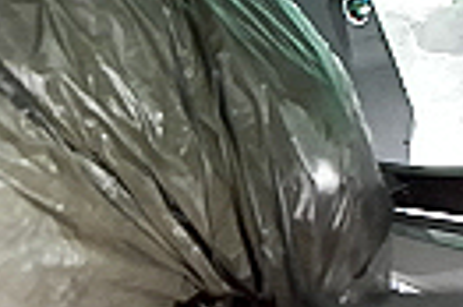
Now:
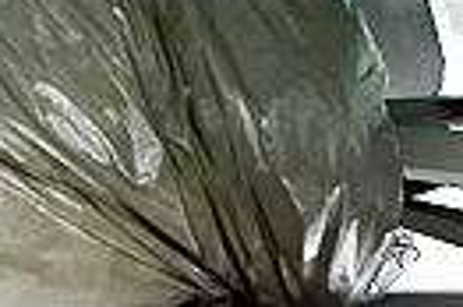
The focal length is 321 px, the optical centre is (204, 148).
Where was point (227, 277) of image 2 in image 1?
out of view
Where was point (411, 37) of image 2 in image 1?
[379, 88]
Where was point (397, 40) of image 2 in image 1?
[365, 92]
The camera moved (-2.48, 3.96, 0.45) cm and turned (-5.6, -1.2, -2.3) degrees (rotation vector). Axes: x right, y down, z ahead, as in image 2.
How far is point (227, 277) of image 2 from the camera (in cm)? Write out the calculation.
In image 1: out of view, so can't triangulate
Estimated depth ≈ 14.0 cm
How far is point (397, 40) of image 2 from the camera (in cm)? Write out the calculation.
In image 1: (365, 92)
Lens distortion: small
Without the rotation = (365, 92) rotated by (5.6, 1.2, 2.3) degrees = (380, 65)
Shift in y = 65 - 40 = 25 px
Pixels from centre = 65 - 148 = -83 px
Depth = (focal length * move down - pixels from centre * move ahead) / shift = (321 * 3.96 - (-83) * 0.45) / 25 = (1271.16 - (-37.35)) / 25 = 1308.51 / 25 = 52.3 cm
